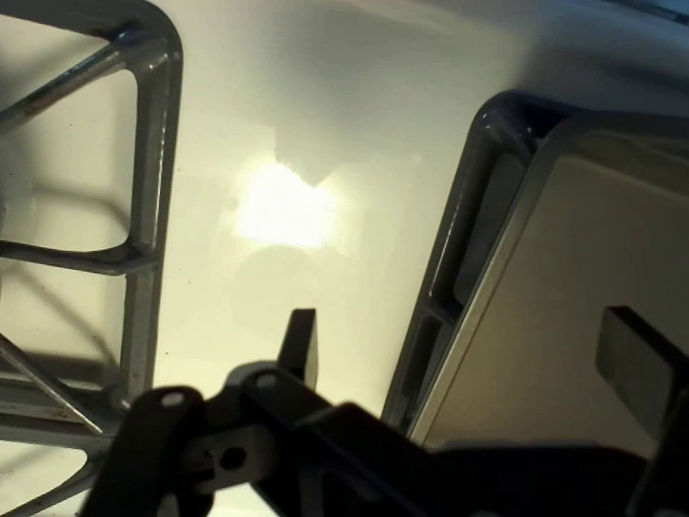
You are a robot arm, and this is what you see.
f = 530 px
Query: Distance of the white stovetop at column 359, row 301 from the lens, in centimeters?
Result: Depth: 30.2 cm.
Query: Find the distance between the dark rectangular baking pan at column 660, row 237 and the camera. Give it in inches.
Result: Somewhere near 10.0 in.
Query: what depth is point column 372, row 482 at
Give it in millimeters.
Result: Its depth is about 80 mm.
